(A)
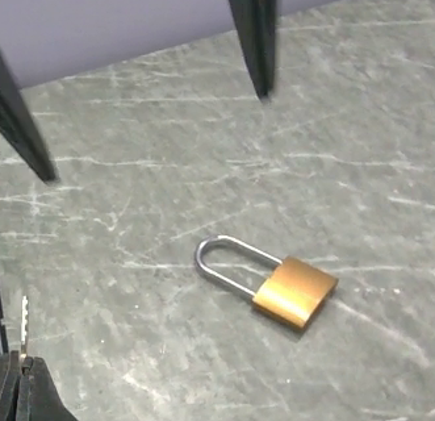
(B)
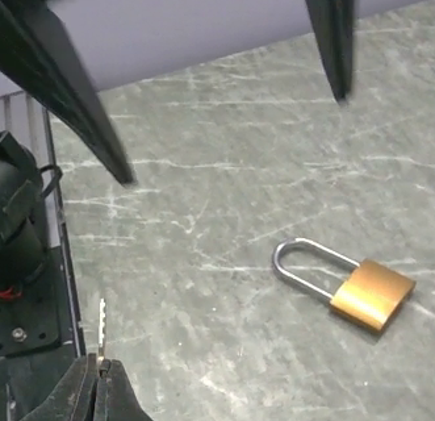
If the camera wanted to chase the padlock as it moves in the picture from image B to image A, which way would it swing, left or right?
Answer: left
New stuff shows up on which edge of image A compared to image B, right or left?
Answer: right
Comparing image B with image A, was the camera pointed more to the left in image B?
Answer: yes
